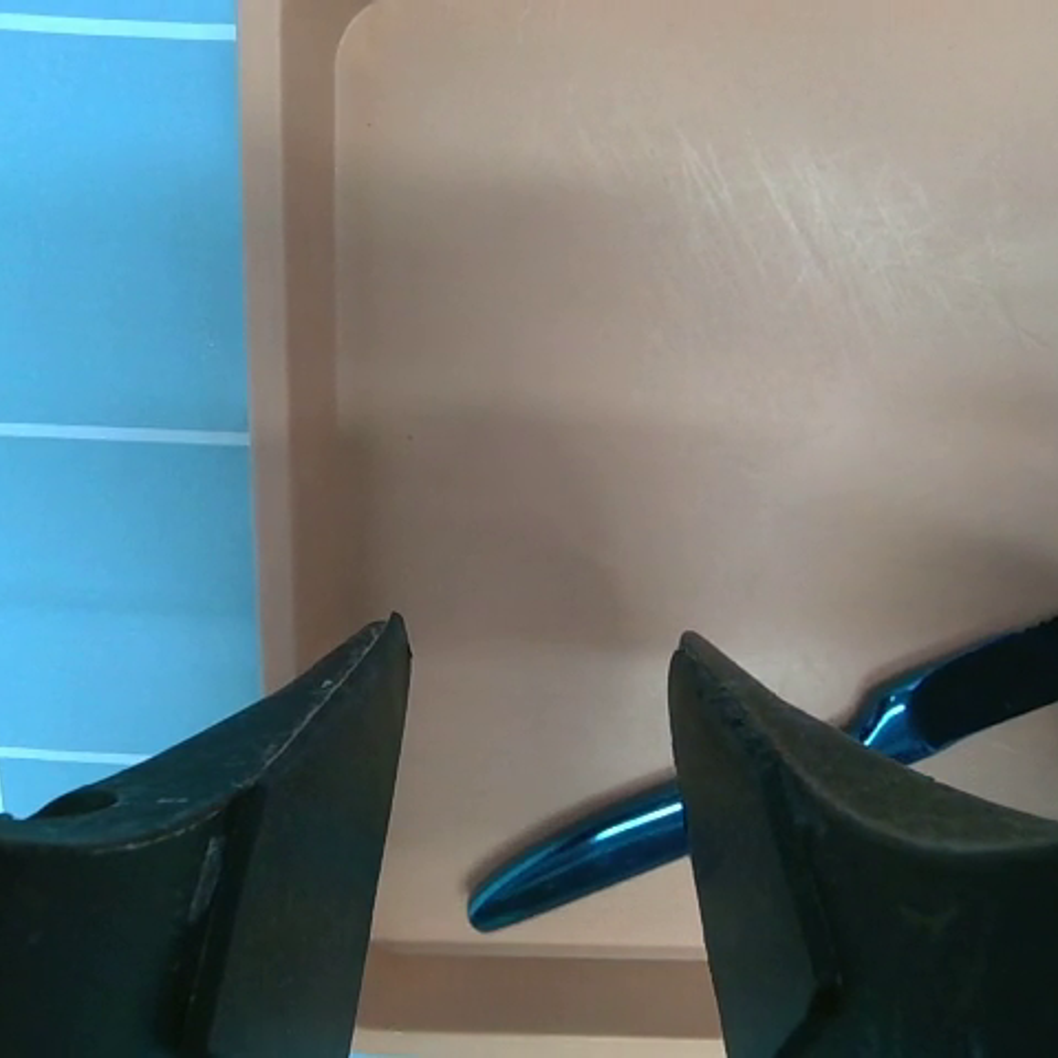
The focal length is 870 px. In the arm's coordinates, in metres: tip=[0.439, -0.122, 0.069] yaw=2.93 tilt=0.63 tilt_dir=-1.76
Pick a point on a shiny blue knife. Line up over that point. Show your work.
Shiny blue knife: pixel (1017, 673)
Spot straight below the gripper: (539, 587)
Error right in the picture ≈ 0.101 m
Error up in the picture ≈ -0.017 m
Picture right, in the arm's axes = (cos(yaw), sin(yaw)) = (cos(2.93), sin(2.93)) = (-0.978, 0.210)
Picture up, in the arm's axes = (-sin(yaw), cos(yaw)) = (-0.210, -0.978)
Move = error right · picture right + error up · picture up = 0.101 · (-0.978, 0.210) + (-0.017) · (-0.210, -0.978) = (-0.095, 0.038) m
New position = tip + move = (0.439, -0.122) + (-0.095, 0.038) = (0.344, -0.084) m
Length of the move = √((-0.095)² + 0.038²) = 0.102 m
Lined up before the move (within 0.02 m)? 0.102 ≥ 0.02, so no
